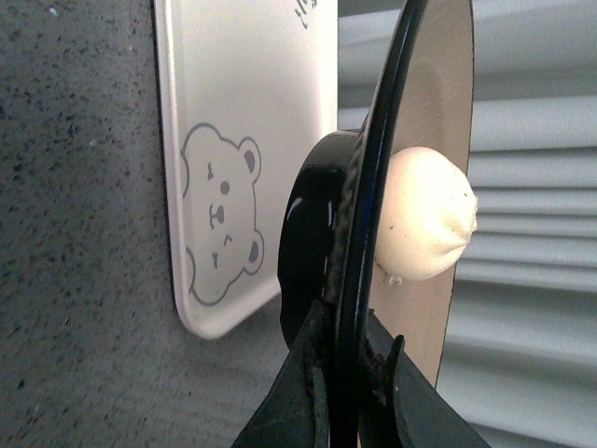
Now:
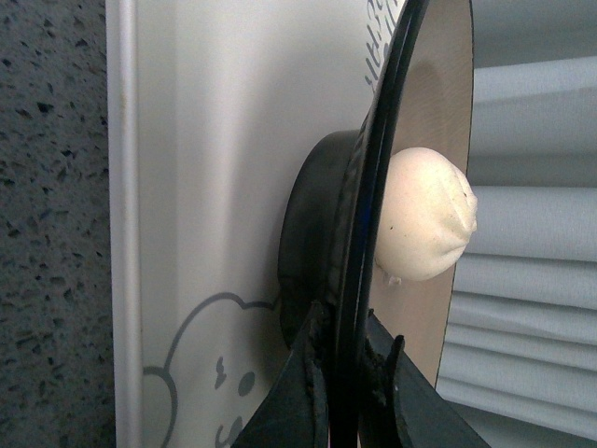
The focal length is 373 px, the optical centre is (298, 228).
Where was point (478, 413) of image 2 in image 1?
hidden
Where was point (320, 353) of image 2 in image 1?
on the gripper
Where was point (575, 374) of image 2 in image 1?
hidden
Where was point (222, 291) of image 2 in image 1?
[209, 122]
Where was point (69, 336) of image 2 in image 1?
[142, 112]
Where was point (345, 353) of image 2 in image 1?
on the gripper
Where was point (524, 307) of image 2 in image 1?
hidden
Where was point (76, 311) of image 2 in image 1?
[144, 101]
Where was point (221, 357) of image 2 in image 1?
[210, 161]
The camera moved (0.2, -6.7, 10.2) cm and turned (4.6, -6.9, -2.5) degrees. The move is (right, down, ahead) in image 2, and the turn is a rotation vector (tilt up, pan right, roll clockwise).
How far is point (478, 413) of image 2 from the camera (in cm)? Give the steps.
In image 1: hidden, so can't triangulate
Depth ≈ 36.4 cm
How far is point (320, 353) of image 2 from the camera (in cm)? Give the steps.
In image 1: it moves with the camera, so can't triangulate
Depth ≈ 7.6 cm
